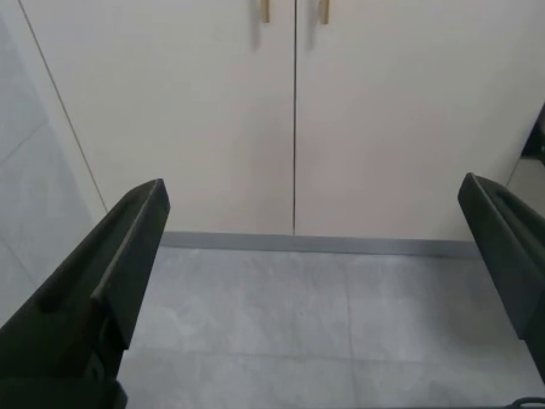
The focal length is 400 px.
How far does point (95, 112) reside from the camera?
69.7cm

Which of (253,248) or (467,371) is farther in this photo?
(253,248)

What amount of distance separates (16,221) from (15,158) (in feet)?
0.329

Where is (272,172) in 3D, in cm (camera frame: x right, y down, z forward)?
(0.1, -6.3, 77.2)

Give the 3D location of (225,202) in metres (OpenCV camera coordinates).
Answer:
(-0.099, -0.006, 0.835)

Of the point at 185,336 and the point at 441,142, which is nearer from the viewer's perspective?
the point at 441,142

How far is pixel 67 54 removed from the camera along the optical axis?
24.69 inches

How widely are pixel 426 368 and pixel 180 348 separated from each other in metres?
0.509

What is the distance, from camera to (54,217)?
73.3 cm

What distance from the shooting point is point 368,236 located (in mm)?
886

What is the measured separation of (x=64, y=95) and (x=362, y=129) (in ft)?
1.692

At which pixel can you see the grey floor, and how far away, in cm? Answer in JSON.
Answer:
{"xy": [300, 336], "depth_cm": 83.9}

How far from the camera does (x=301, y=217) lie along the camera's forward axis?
861mm

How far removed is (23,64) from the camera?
0.639 meters

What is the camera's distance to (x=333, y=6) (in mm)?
553

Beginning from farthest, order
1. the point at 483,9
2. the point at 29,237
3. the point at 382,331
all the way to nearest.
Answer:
the point at 382,331, the point at 29,237, the point at 483,9

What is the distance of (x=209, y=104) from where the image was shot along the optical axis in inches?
26.54

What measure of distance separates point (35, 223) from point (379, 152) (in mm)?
619
